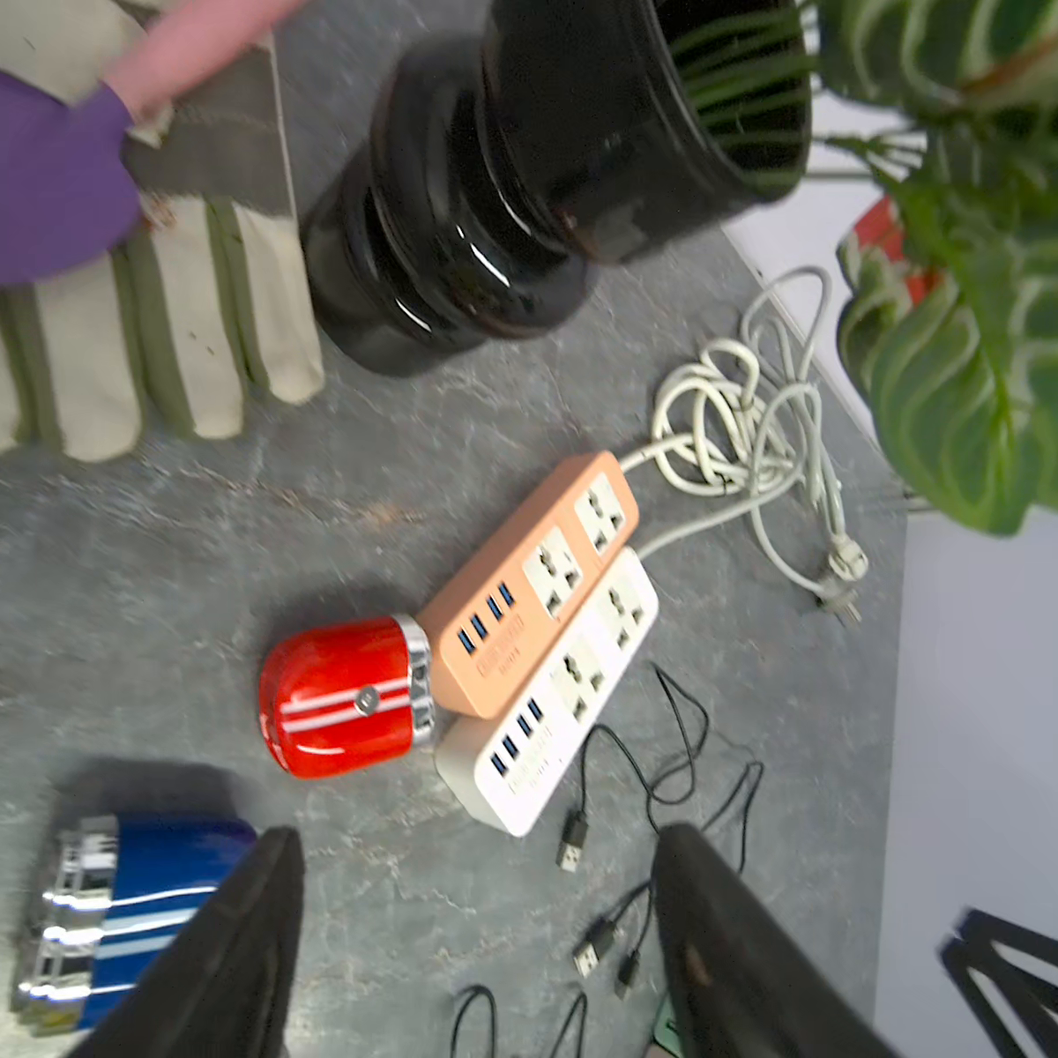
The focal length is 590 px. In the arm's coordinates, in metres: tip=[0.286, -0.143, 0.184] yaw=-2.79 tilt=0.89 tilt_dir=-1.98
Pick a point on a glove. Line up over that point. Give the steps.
Glove: pixel (90, 367)
Where the gripper would land: (178, 712)
Gap right in the picture ≈ -0.038 m
Gap up in the picture ≈ 0.112 m
Picture right, in the arm's axes = (cos(yaw), sin(yaw)) = (cos(-2.79), sin(-2.79)) = (-0.939, -0.344)
Picture up, in the arm's axes = (-sin(yaw), cos(yaw)) = (0.344, -0.939)
Move = gap right · picture right + gap up · picture up = -0.038 · (-0.939, -0.344) + 0.112 · (0.344, -0.939) = (0.074, -0.092) m
Goal = tip + move = (0.286, -0.143) + (0.074, -0.092) = (0.360, -0.235) m
Distance to move = √(0.074² + (-0.092)²) = 0.118 m
Already lined up (within 0.02 m)? 0.118 ≥ 0.02, so no
